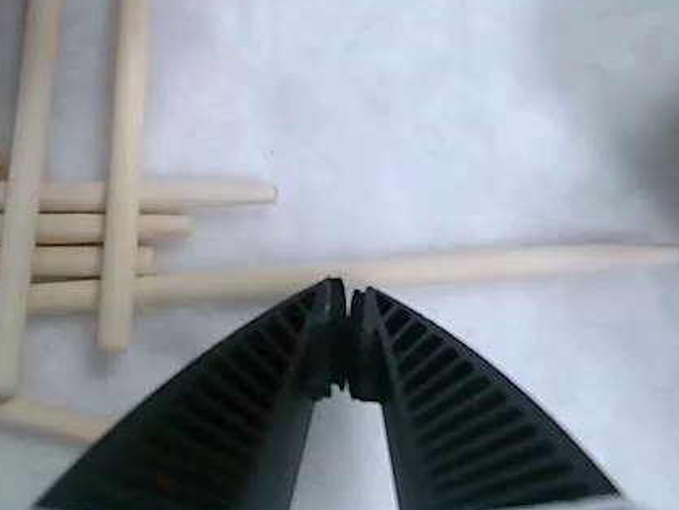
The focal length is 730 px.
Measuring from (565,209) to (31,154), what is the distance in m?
0.096

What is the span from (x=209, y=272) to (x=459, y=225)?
46mm

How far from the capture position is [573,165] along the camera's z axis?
12.8 centimetres

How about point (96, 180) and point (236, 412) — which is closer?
point (236, 412)

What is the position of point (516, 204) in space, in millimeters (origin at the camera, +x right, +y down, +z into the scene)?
(32, -9, 129)

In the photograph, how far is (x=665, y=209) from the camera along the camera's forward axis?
12.7 cm

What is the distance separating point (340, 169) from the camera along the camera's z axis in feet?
0.433

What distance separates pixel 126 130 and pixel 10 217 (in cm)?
2.6

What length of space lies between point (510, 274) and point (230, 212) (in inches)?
2.02

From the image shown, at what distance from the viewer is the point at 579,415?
12.8 centimetres

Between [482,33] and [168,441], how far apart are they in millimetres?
87

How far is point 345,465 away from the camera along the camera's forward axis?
0.430ft

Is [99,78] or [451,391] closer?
[451,391]

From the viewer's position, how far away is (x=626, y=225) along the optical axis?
0.418 ft

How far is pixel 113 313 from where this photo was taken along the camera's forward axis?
0.132 metres

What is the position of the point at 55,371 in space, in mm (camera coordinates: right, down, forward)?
(-50, 20, 134)

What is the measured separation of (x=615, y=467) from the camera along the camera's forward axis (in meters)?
0.127

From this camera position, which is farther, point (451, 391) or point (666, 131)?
point (666, 131)

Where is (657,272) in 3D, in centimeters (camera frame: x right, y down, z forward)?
(5.7, 0.3, 12.7)

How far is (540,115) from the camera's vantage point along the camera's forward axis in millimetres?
129

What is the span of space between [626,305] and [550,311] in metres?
0.014
